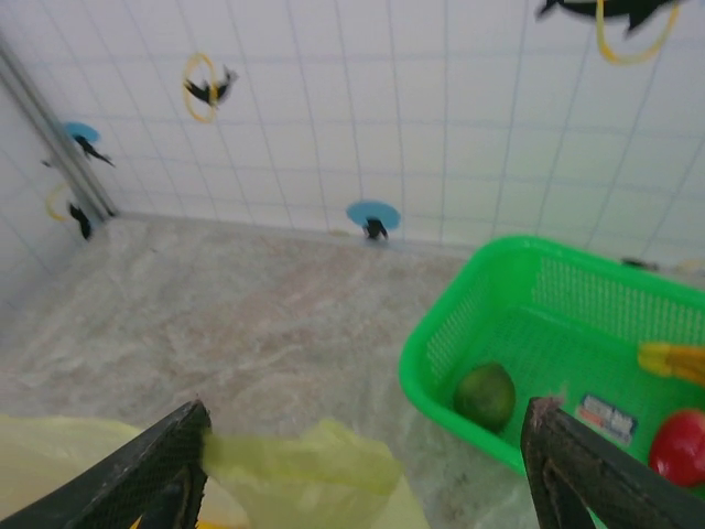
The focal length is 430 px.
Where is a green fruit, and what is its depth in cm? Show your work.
Position in the image: (486, 396)
Opposite edges: (464, 378), (512, 410)
Apparent size = √((512 − 464)² + (410 − 378)²) = 58 px
Physical size ≈ 5.5 cm
Distance from the camera = focal length × physical size ÷ apparent size = 430 × 5.5 ÷ 58 = 40.8 cm
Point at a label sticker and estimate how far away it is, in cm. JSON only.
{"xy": [606, 418], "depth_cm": 44.5}
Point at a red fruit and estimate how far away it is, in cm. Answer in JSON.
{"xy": [676, 456], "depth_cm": 38.3}
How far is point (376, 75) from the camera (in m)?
0.534
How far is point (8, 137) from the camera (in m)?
0.702
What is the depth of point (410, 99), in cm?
54.4
